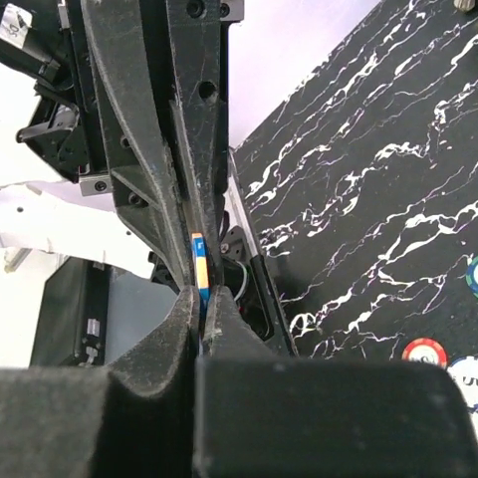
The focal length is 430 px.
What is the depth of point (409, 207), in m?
0.453
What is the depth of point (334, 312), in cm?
47.2
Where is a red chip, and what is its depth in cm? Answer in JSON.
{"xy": [417, 349], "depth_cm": 38.6}
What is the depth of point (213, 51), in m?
0.177
